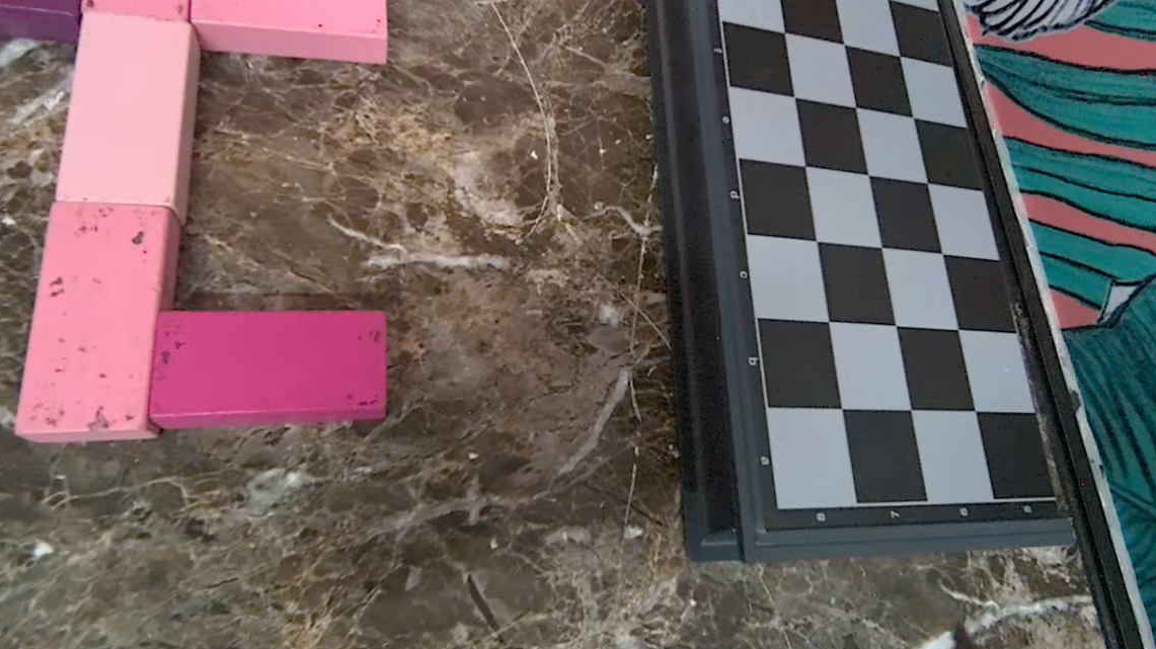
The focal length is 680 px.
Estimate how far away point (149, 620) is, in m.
0.18
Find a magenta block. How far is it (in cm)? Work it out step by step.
Pixel: (246, 370)
Edges: (268, 312), (268, 424)
Apparent size = 424 - 312 = 112 px
Actual size ≈ 3.0 cm
Depth = focal length × actual size / apparent size = 680 × 3.0 / 112 = 18.2 cm
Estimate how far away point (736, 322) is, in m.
0.22
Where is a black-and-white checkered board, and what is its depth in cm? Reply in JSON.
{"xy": [901, 420], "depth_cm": 22.8}
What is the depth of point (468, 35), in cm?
26.5
